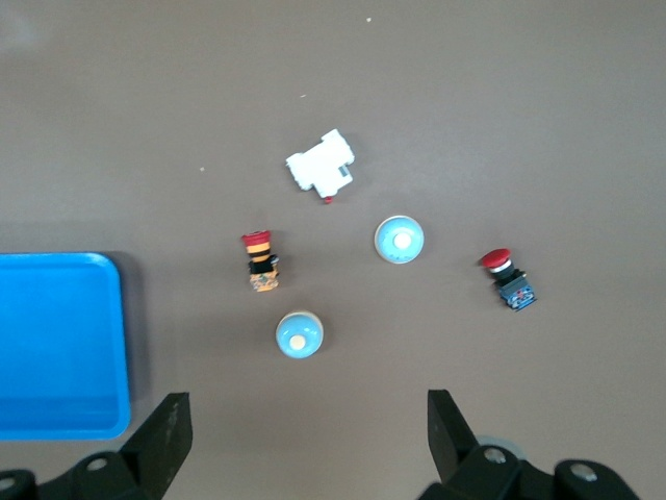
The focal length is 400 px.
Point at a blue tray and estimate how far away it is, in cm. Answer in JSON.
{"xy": [63, 367], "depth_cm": 58.1}
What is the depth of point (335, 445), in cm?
58.1
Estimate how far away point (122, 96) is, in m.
0.538
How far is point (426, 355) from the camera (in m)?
0.563
